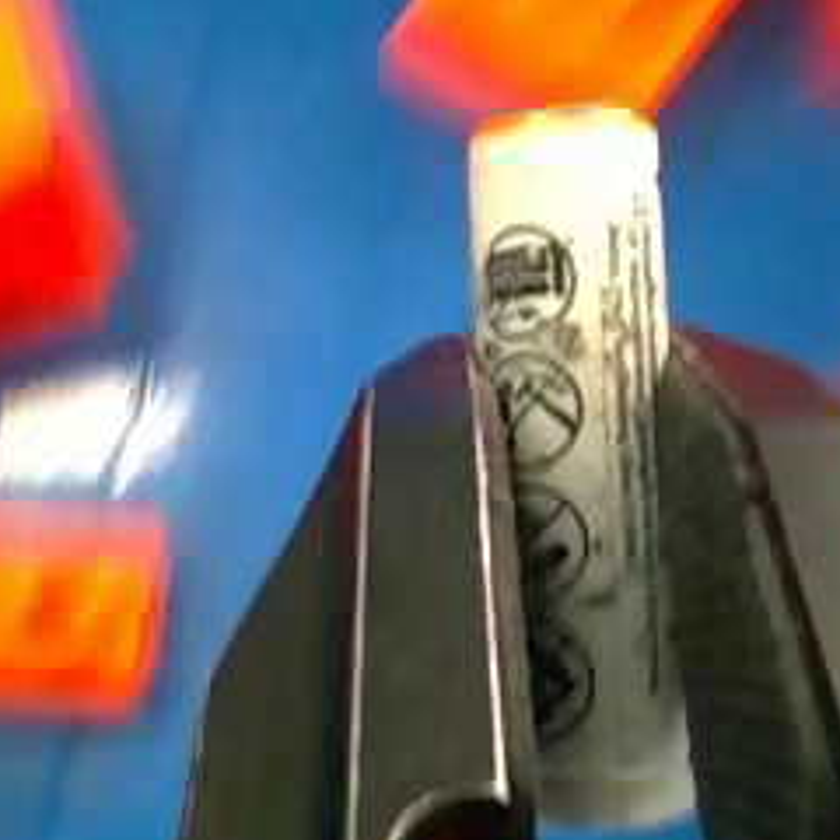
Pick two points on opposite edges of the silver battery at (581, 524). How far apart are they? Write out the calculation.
Actual span ≈ 4.9 cm
Edges: (561, 111), (596, 824)
Apparent span = sqrt((596 - 561)^2 + (824 - 111)^2) = 714 px
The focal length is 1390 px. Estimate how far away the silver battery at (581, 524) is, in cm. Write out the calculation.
Depth = focal length * actual span / apparent span = 1390 * 4.9 / 714 = 9.5 cm
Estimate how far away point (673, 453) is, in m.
0.09
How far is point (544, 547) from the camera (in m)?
0.09
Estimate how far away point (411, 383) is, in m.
0.09
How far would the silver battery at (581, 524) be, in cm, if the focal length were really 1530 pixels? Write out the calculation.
Depth = focal length * actual span / apparent span = 1530 * 4.9 / 714 = 10.5 cm
